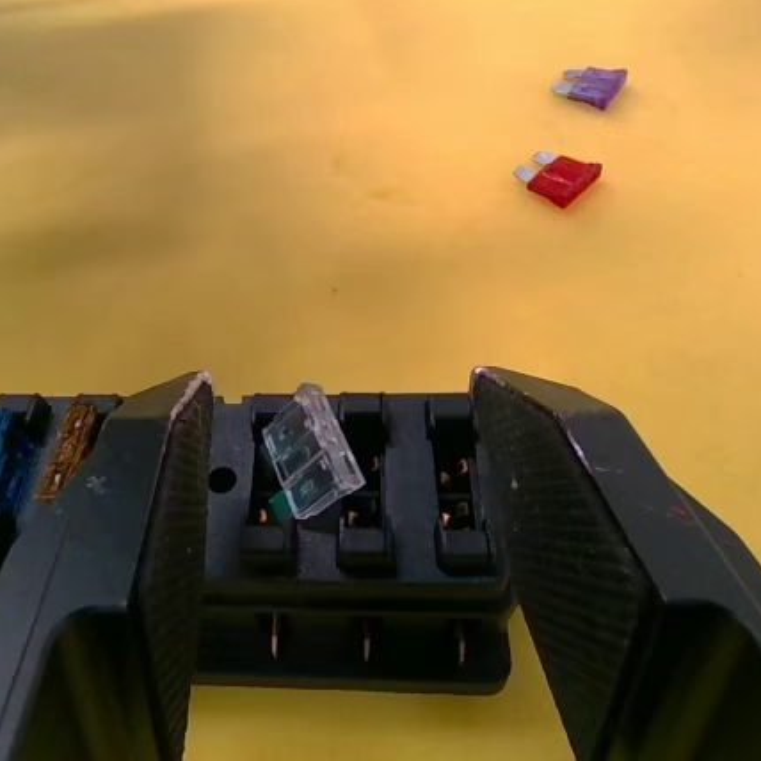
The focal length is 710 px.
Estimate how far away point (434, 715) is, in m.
0.117
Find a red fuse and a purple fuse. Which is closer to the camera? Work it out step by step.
Red fuse: at (564, 178), depth ≈ 19.3 cm
Purple fuse: at (592, 86), depth ≈ 22.1 cm
Comparison: 19.3 < 22.1
Closer: red fuse
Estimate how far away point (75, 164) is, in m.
0.221
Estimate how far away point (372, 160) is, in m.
0.210
